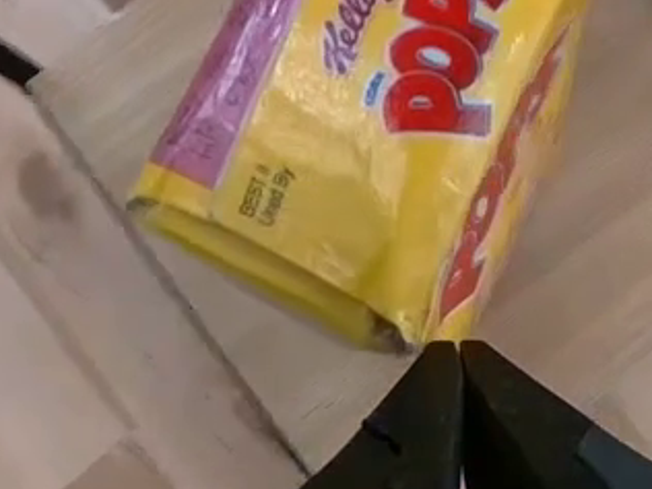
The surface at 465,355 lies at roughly 96 mm from the camera.
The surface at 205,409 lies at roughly 254 mm from the camera.
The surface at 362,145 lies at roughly 105 mm from the camera.
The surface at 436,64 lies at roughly 107 mm from the camera.
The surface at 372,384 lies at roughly 200 mm from the camera.
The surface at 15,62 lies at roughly 295 mm from the camera.
